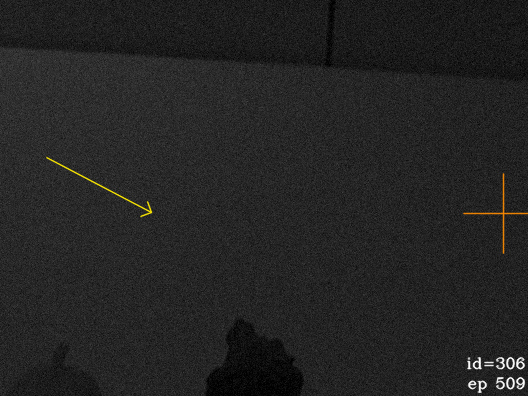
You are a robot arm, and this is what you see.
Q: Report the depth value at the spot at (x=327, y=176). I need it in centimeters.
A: 41.1
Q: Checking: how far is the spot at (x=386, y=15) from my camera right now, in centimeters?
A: 50.9
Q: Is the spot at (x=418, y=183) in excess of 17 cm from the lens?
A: yes
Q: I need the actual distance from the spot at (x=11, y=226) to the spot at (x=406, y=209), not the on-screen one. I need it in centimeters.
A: 21.2
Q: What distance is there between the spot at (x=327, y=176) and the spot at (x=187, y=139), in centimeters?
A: 9.3
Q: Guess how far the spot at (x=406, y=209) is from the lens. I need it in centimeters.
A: 38.6
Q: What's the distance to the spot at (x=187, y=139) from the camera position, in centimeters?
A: 44.3
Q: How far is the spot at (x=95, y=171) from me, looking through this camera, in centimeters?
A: 41.4
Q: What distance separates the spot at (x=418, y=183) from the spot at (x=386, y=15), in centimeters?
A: 15.8
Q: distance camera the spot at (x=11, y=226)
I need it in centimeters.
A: 37.0
